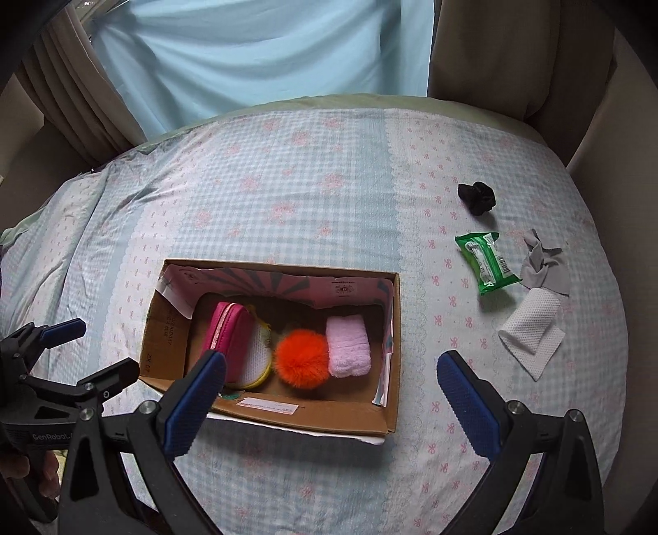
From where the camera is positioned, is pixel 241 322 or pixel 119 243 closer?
pixel 241 322

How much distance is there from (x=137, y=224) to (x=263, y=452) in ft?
1.903

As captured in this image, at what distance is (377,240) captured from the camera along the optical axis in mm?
387

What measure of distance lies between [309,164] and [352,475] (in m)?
0.535

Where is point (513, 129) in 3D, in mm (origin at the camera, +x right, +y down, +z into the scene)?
(522, -432, 471)

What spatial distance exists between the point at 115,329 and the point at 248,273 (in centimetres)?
37.6

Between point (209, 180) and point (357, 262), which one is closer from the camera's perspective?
point (357, 262)

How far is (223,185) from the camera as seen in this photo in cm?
47.8

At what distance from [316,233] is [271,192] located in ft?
0.437

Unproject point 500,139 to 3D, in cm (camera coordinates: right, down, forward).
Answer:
(42.8, -35.6, 44.7)

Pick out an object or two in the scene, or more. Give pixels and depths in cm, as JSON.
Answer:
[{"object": "orange pompom", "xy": [300, 356], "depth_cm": 28.3}, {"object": "open cardboard box", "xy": [392, 329], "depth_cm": 24.4}, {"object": "green wipes pack", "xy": [487, 264], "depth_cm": 30.7}, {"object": "white cloth", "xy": [532, 333], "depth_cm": 28.3}, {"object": "checked bedsheet", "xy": [288, 185], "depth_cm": 44.8}, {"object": "folded pink cloth", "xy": [349, 346], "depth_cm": 29.2}]

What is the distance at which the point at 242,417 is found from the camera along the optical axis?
21.8cm

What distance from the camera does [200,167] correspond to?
0.519 metres

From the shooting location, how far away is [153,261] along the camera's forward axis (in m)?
0.430

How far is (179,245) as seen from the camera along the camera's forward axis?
43.3cm

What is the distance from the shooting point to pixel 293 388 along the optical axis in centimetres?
31.3

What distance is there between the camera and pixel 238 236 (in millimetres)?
420
